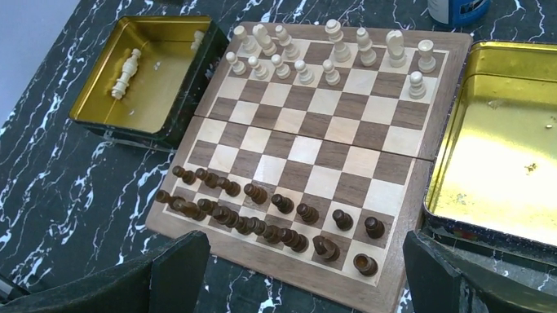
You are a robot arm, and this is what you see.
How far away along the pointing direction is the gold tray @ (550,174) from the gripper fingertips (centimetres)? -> 12.6 centimetres.
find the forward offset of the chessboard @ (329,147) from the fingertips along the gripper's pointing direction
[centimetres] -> Approx. 18.4 centimetres.
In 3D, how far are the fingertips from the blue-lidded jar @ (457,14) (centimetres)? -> Something like 33.6 centimetres.
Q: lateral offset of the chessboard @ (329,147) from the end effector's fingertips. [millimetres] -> Close to 18 millimetres right.
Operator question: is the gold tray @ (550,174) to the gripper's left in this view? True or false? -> false
